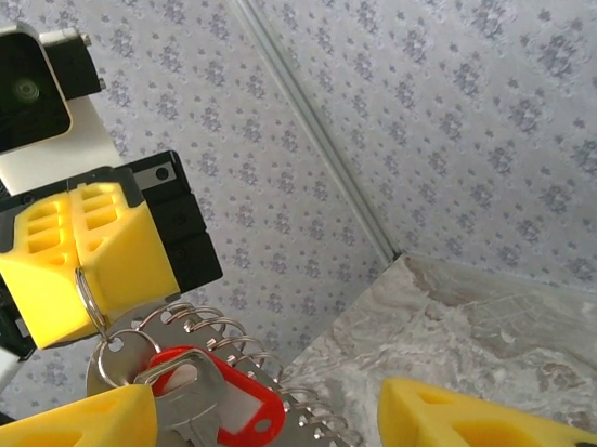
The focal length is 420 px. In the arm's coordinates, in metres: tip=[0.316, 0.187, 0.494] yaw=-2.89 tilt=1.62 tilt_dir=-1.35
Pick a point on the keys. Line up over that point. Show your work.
Keys: pixel (197, 413)
Where the gripper would land: below the picture
Error right in the picture ≈ -0.027 m
Error up in the picture ≈ 0.017 m
Picture right, in the arm's axes = (cos(yaw), sin(yaw)) = (cos(-2.89), sin(-2.89)) = (-0.969, -0.249)
Picture up, in the arm's axes = (-sin(yaw), cos(yaw)) = (0.249, -0.969)
Move = error right × picture right + error up × picture up = -0.027 × (-0.969, -0.249) + 0.017 × (0.249, -0.969) = (0.030, -0.010) m
New position = tip + move = (0.316, 0.187) + (0.030, -0.010) = (0.346, 0.177) m
Distance to move = √(0.030² + (-0.010)²) = 0.032 m
Lined up before the move (within 0.02 m)? 0.032 ≥ 0.02, so no
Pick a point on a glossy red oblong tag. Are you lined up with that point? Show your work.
Glossy red oblong tag: pixel (271, 419)
Where the gripper would land: below the picture
Error right in the picture ≈ -0.011 m
Error up in the picture ≈ 0.019 m
Picture right, in the arm's axes = (cos(yaw), sin(yaw)) = (cos(-2.89), sin(-2.89)) = (-0.969, -0.249)
Picture up, in the arm's axes = (-sin(yaw), cos(yaw)) = (0.249, -0.969)
Move = error right × picture right + error up × picture up = -0.011 × (-0.969, -0.249) + 0.019 × (0.249, -0.969) = (0.015, -0.016) m
New position = tip + move = (0.316, 0.187) + (0.015, -0.016) = (0.331, 0.171) m
Distance to move = √(0.015² + (-0.016)²) = 0.022 m
Lined up (within 0.02 m)? 0.022 ≥ 0.02, so no
